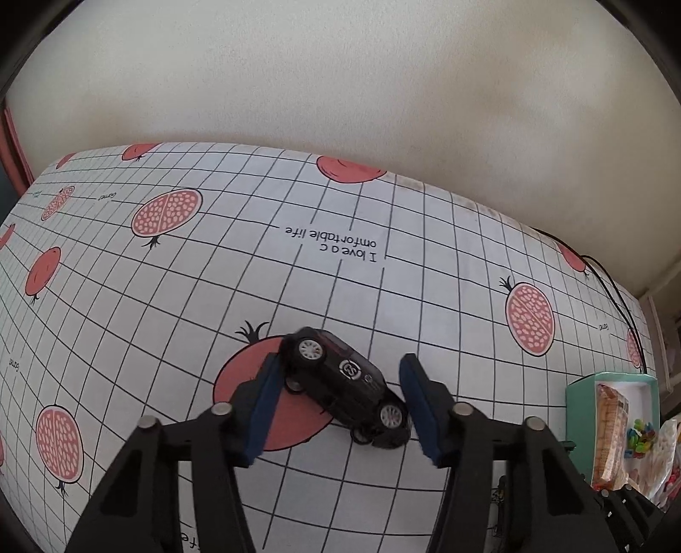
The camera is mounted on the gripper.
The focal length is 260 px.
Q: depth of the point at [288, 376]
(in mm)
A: Roughly 118 mm
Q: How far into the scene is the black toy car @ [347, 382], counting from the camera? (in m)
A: Roughly 0.103 m
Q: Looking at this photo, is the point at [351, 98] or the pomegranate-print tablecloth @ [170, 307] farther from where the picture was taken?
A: The point at [351, 98]
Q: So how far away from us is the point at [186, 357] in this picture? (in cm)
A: Roughly 12.6 cm
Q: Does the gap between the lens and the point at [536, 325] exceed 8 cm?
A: Yes
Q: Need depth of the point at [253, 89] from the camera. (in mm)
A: Roughly 239 mm
